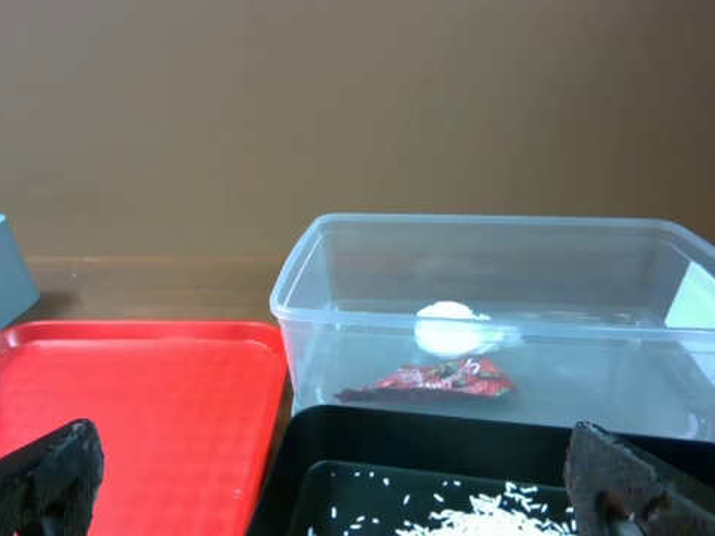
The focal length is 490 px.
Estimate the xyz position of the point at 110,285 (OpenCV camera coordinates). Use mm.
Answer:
(-298, 21, 568)

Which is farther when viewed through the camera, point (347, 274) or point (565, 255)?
point (347, 274)

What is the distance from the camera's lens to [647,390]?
0.30 metres

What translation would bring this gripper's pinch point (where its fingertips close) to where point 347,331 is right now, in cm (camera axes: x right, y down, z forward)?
(-0.1, 0.4, 20.2)

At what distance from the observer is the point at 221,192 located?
0.60 meters

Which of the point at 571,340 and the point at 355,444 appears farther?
the point at 355,444

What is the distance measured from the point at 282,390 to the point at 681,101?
0.52 metres

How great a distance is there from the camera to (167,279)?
576mm

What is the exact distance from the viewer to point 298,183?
59.4 cm

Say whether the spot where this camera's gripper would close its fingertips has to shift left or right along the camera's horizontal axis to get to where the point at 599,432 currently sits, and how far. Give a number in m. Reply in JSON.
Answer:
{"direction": "right", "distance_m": 0.048}

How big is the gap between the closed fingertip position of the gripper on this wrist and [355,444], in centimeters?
23.4

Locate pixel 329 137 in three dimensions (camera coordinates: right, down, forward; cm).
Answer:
(-3.3, -15.3, 56.7)

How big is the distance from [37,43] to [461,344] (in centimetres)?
57.7

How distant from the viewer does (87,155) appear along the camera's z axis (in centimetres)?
58.9

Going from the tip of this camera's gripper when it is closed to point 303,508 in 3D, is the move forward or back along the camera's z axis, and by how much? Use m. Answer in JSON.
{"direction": "forward", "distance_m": 0.194}

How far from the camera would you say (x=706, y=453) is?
0.28m

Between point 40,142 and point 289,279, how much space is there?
1.498 ft

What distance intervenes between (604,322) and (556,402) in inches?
6.64

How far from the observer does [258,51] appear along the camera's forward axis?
20.76 inches

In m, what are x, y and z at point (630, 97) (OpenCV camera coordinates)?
(0.295, -0.185, 0.533)

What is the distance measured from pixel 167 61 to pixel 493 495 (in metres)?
0.53

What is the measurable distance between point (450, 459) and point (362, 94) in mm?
399

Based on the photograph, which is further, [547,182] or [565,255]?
[547,182]

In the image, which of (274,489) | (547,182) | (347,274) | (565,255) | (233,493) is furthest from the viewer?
(547,182)

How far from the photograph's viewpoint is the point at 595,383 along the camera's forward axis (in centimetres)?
30.4

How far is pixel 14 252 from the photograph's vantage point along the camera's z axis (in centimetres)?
50.1

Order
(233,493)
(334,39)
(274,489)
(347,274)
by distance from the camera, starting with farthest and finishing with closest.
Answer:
(334,39), (347,274), (233,493), (274,489)
